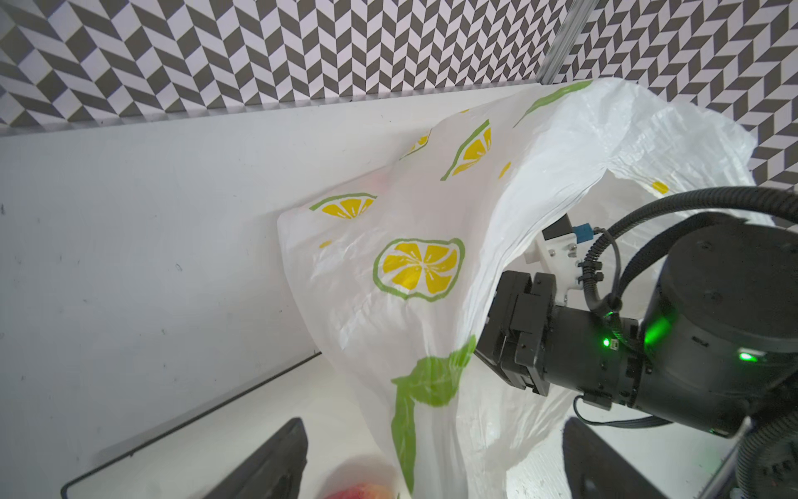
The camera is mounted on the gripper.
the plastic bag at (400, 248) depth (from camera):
18.9 cm
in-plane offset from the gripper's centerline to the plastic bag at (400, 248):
left by 1.6 cm; up by 1.6 cm
